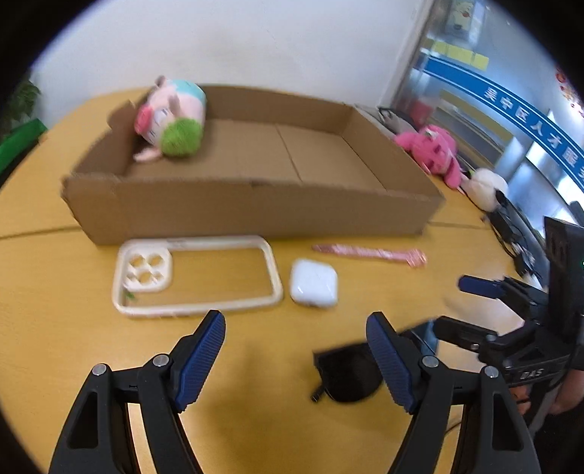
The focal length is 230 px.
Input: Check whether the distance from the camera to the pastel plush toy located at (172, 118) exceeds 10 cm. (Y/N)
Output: Y
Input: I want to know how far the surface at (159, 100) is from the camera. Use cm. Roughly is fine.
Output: 25
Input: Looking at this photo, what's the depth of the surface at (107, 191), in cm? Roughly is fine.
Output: 14
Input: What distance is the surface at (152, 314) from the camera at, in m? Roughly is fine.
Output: 0.16
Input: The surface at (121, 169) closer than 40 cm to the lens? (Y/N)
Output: Y
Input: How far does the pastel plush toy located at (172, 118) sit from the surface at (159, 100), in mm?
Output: 46
